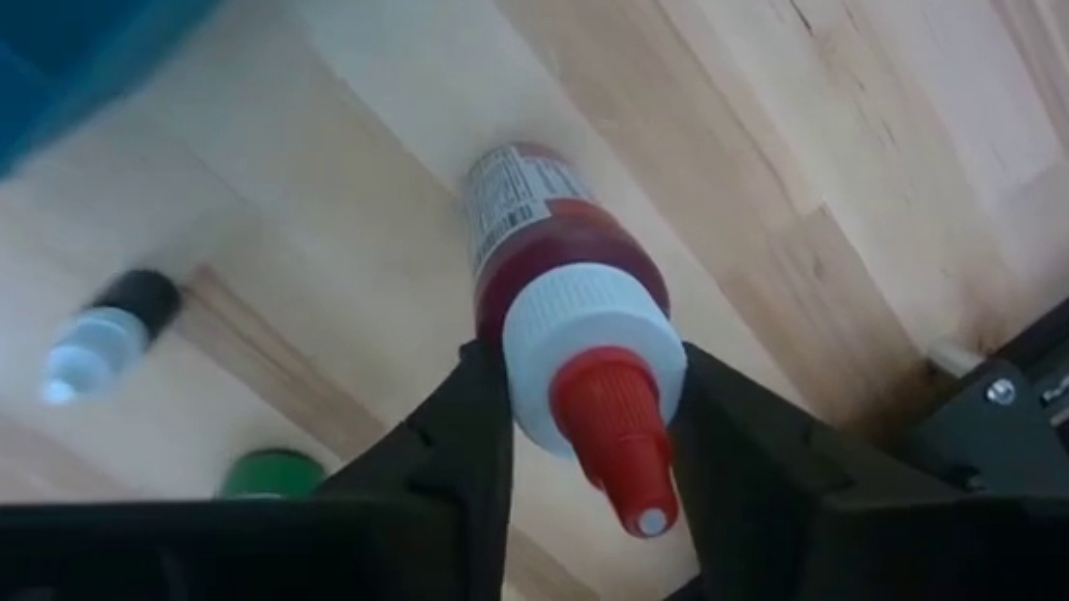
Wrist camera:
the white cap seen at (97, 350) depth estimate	0.14 meters
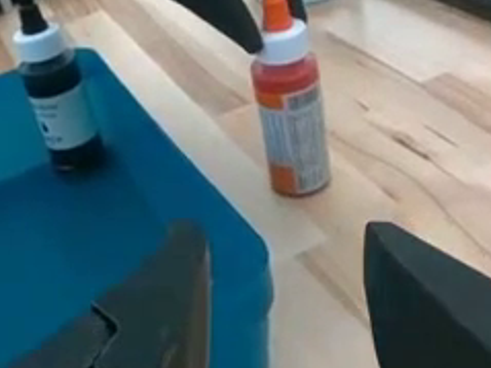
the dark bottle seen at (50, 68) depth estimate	0.39 meters
